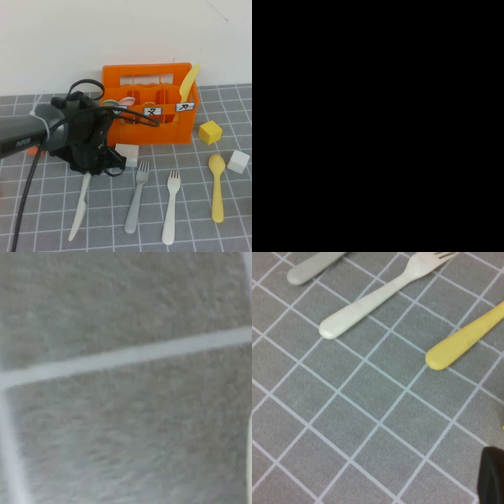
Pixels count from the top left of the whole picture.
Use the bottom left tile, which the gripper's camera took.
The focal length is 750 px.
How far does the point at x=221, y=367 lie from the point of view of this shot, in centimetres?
About 13.9 centimetres.

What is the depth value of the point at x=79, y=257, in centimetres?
About 13.7 centimetres.

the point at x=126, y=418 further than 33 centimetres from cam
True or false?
False.

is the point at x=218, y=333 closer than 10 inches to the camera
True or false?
True.

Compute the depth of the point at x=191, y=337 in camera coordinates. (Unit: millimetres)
About 138 millimetres.

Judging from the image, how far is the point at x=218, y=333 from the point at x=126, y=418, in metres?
About 0.023 metres.

